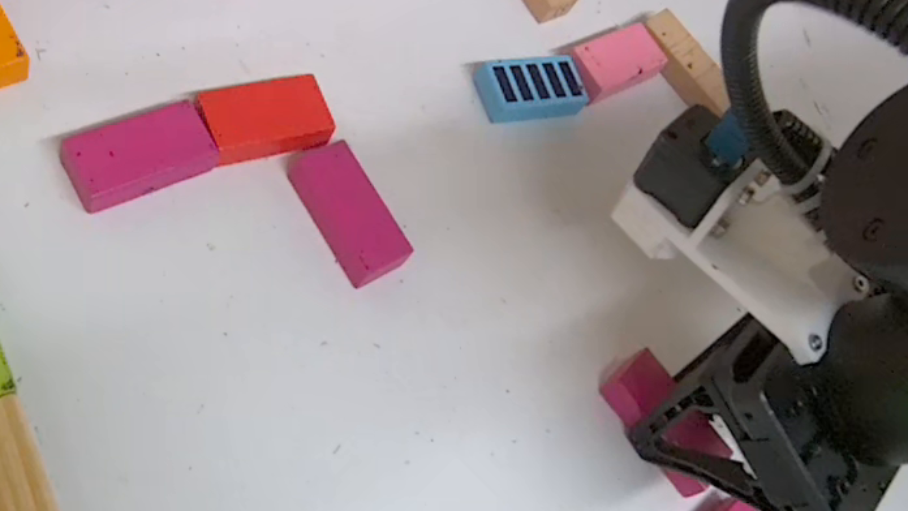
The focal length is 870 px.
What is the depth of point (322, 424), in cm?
35.2
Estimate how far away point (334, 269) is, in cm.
38.3
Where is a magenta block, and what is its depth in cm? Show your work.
Location: (155, 147)
Edge pixels: (71, 177), (207, 130)
Apparent size = sqrt((207 - 71)^2 + (177 - 130)^2) = 144 px
True size: about 6.0 cm
Distance = focal length * true size / apparent size = 870 * 6.0 / 144 = 36.2 cm
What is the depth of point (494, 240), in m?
0.420
